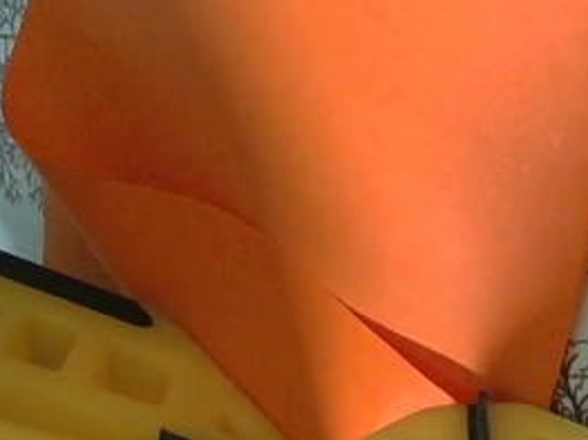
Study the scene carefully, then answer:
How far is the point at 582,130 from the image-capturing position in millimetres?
76

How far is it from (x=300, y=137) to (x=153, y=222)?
0.119ft

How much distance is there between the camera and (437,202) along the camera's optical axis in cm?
9.2

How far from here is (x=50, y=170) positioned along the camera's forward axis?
0.148 meters

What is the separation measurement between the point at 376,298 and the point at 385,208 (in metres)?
0.012

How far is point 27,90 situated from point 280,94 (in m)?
0.060

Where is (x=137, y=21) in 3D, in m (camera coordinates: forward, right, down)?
(0.123, -0.021, -0.027)

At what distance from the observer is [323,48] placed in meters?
0.098

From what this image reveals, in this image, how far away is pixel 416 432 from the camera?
3.36 inches

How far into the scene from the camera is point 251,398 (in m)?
0.127

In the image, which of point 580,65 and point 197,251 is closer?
point 580,65

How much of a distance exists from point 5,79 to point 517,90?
3.94 inches

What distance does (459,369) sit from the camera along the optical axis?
0.318 ft

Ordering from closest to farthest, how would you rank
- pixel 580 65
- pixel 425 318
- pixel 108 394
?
pixel 580 65, pixel 425 318, pixel 108 394

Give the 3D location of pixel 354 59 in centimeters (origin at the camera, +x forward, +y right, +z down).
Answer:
(9.5, 0.7, -1.7)

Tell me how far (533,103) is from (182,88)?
0.055 meters

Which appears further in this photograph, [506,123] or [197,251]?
[197,251]

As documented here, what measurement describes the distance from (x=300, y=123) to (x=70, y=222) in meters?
0.067

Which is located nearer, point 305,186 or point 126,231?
point 305,186

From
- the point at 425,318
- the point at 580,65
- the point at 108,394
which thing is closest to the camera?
the point at 580,65

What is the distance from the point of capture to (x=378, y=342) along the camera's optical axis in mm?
105

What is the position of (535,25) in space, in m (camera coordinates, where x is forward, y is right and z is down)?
(0.076, 0.022, -0.018)

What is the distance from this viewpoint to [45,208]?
164 millimetres
